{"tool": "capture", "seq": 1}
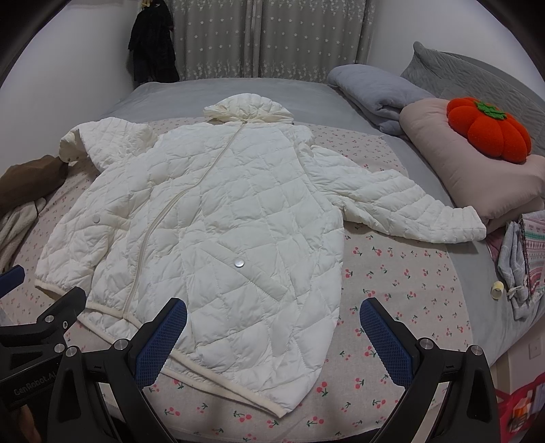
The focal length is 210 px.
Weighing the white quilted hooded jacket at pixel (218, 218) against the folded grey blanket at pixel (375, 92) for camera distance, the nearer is the white quilted hooded jacket.
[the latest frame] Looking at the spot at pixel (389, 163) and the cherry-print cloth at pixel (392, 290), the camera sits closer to the cherry-print cloth at pixel (392, 290).
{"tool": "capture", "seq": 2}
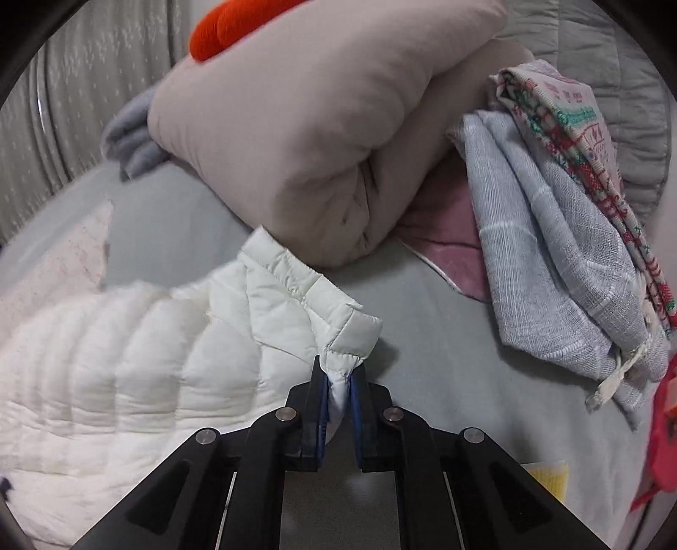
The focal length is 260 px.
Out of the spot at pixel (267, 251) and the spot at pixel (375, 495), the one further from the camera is the spot at pixel (267, 251).
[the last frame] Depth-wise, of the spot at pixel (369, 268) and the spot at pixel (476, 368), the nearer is the spot at pixel (476, 368).
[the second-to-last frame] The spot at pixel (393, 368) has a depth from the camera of 6.7 cm.
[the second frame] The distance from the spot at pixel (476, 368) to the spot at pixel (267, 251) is 13.7 cm.
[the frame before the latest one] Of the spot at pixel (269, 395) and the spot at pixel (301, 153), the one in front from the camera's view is the spot at pixel (269, 395).
